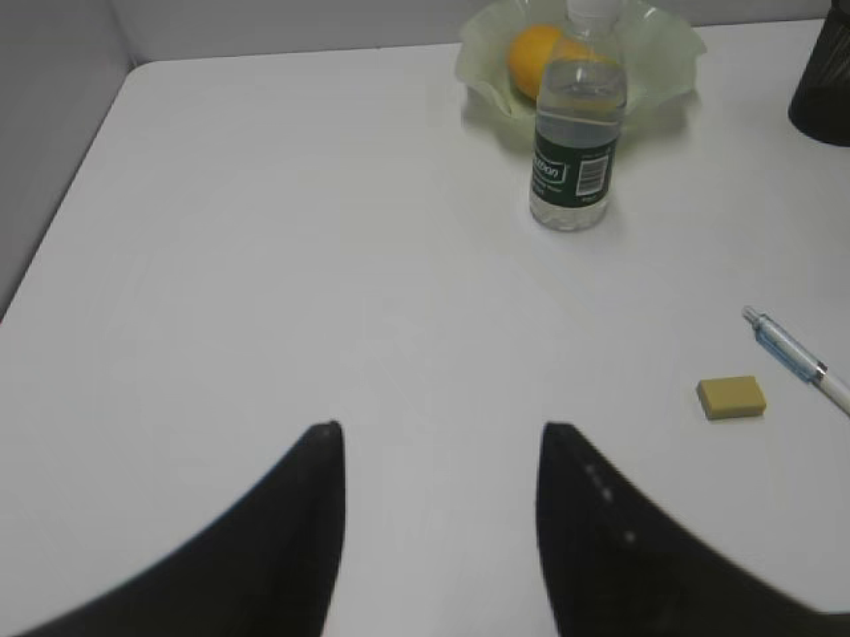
Tell me how far the end effector's fingertips are from the tan block eraser.
A: 67.9 centimetres
B: 31.7 centimetres
Answer: B
